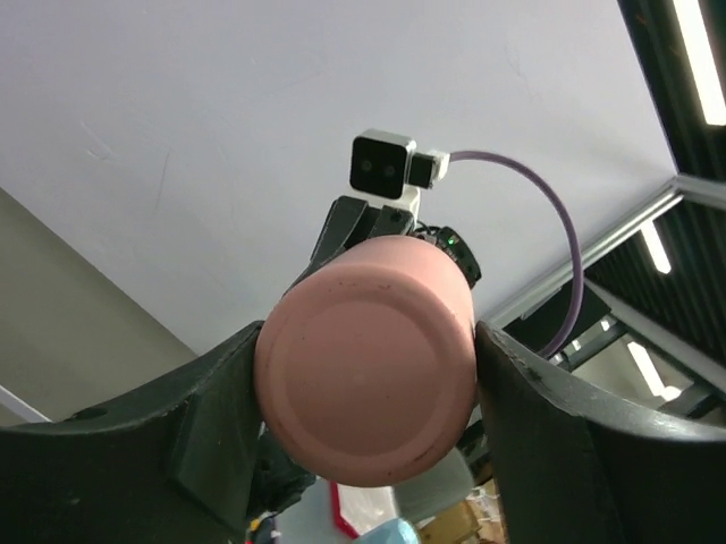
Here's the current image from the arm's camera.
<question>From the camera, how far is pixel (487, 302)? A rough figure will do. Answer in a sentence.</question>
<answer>Looking through the camera, pixel (487, 302) is about 36 in away.</answer>
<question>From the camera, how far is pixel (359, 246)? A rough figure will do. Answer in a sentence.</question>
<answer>Looking through the camera, pixel (359, 246) is about 6 in away.</answer>
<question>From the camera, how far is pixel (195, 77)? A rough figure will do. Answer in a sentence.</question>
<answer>Looking through the camera, pixel (195, 77) is about 25 in away.</answer>
